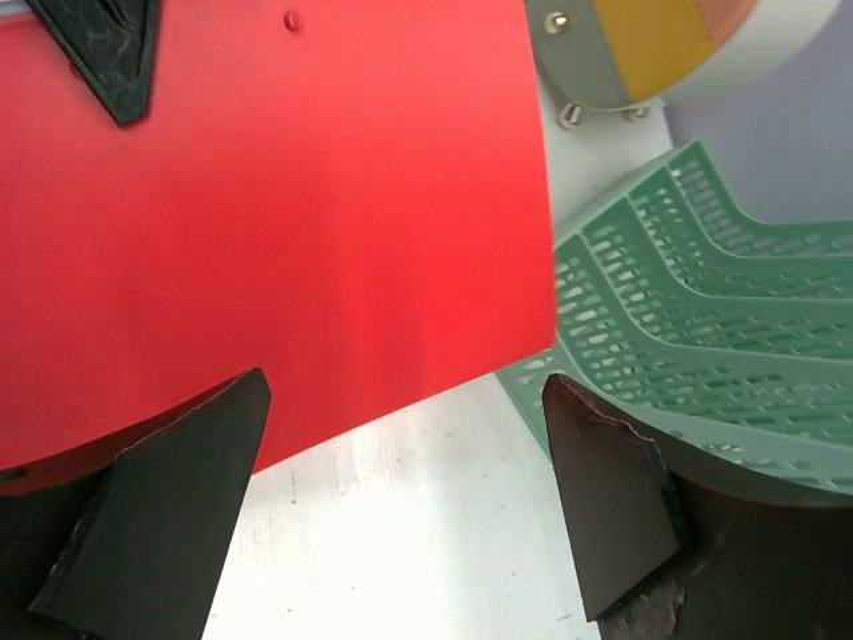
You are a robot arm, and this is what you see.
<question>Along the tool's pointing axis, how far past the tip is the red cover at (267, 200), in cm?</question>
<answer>That'd be 10.7 cm.</answer>
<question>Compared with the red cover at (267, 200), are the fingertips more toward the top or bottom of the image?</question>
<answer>The fingertips are closer to the bottom edge than the red cover at (267, 200).</answer>
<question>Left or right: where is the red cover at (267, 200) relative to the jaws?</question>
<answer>Looks like left.</answer>
